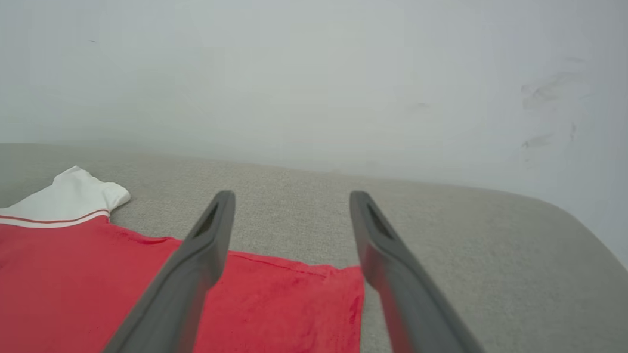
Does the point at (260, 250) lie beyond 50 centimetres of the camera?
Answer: No
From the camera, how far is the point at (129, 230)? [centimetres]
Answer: Approx. 29.6 centimetres
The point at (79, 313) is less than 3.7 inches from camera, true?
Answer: No
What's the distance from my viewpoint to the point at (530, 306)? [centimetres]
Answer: Approx. 26.6 centimetres
